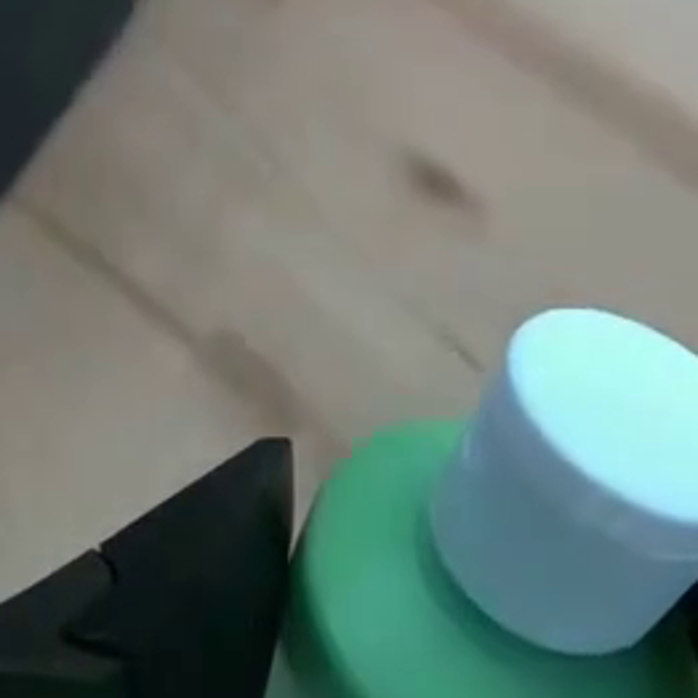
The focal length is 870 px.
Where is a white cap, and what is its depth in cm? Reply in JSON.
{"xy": [603, 491], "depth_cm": 7.1}
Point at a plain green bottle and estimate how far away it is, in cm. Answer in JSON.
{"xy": [488, 691], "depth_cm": 8.0}
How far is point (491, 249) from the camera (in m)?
0.210
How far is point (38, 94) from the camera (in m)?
0.226
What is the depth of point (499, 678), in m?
0.080
